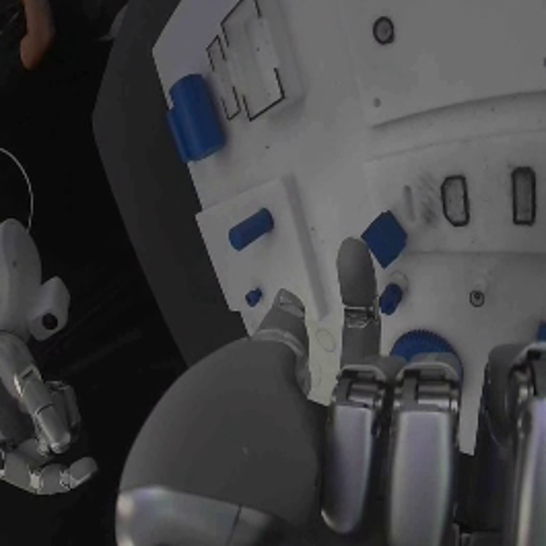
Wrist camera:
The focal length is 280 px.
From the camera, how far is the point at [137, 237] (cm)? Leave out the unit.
56
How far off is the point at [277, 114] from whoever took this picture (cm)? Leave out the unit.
21
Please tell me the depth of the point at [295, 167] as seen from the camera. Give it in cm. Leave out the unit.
22
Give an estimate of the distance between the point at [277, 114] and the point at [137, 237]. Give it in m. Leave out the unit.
0.46
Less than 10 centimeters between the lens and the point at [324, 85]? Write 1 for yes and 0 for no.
0
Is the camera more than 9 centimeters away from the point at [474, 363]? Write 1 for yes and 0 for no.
1
